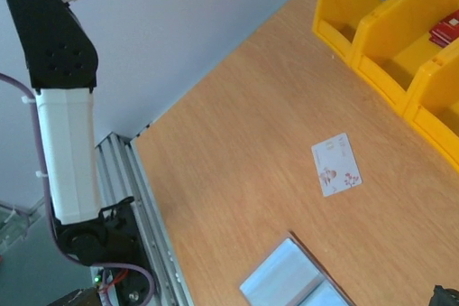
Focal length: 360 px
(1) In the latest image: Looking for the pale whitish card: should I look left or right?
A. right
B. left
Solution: A
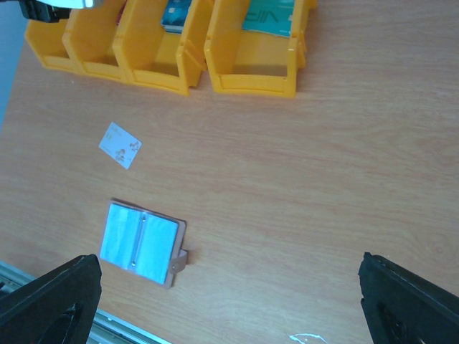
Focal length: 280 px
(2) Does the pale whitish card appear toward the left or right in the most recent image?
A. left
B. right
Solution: A
